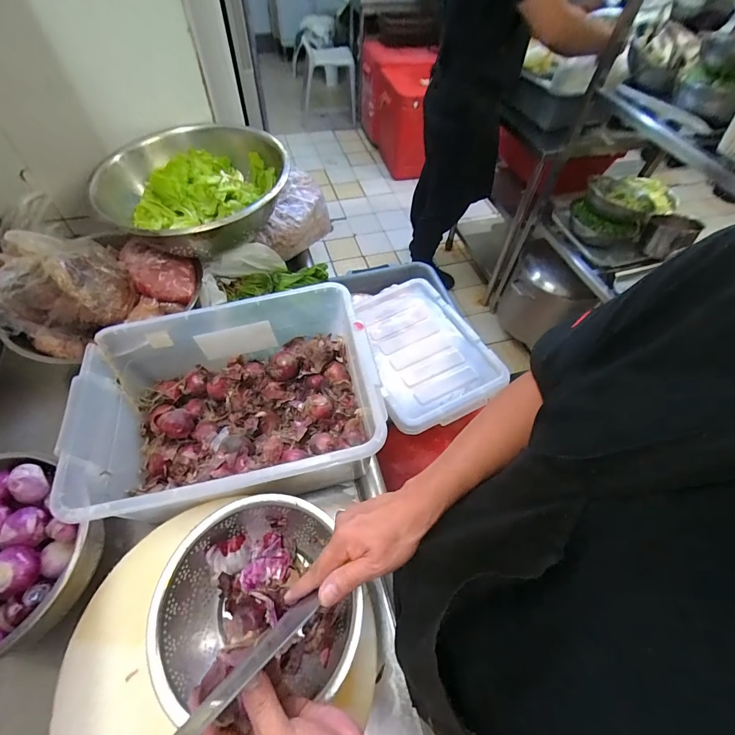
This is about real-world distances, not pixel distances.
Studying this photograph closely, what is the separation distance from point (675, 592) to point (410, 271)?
101.7 cm

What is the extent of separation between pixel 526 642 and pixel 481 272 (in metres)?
2.13

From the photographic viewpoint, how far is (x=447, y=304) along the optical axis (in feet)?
3.36

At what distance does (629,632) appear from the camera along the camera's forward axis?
0.19m

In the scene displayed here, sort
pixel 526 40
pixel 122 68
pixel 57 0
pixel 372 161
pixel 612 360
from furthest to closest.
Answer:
pixel 372 161 > pixel 526 40 > pixel 122 68 > pixel 57 0 > pixel 612 360

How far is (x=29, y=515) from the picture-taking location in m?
0.47

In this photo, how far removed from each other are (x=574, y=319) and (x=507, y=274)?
157.7 centimetres

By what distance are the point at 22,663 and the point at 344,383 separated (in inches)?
25.50

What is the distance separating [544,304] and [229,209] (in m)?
1.23

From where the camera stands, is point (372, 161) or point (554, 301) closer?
point (554, 301)

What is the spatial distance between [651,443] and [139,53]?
3.519 ft

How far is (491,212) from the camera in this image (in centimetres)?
217.6

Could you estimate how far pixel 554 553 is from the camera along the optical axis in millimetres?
235

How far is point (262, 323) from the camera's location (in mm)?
641

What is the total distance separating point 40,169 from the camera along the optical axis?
0.76 metres

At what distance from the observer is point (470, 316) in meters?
1.92

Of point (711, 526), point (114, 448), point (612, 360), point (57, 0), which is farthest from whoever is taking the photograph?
point (57, 0)

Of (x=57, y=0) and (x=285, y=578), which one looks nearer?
(x=285, y=578)

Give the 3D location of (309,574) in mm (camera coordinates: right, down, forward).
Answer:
(-58, 208, 370)

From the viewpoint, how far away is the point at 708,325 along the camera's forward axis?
0.21 m

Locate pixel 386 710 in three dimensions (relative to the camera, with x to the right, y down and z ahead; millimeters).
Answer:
(25, 452, 485)

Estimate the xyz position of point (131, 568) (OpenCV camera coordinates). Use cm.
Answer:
(-30.6, 26.0, 47.7)

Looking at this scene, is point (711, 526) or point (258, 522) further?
point (258, 522)
